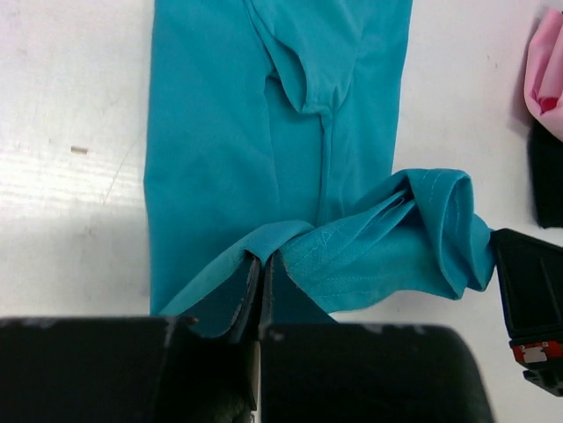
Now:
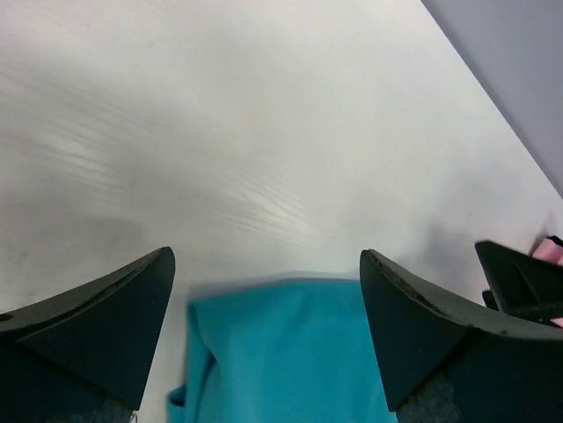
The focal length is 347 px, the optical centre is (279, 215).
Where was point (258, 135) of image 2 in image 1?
out of view
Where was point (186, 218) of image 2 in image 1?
out of view
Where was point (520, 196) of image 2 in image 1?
out of view
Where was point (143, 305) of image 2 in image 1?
on the gripper
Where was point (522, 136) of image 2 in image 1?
out of view
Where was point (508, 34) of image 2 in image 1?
out of view
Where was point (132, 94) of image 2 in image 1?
out of view
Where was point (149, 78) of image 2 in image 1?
out of view
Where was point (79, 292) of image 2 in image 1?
on the gripper
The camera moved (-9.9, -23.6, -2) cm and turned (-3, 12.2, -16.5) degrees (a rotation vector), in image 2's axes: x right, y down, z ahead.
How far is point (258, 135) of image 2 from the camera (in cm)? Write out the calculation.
Match in image 1: out of view, so can't triangulate
Depth: about 21.2 cm
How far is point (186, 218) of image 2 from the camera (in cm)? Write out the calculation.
Match in image 1: out of view, so can't triangulate
Depth: about 19.6 cm
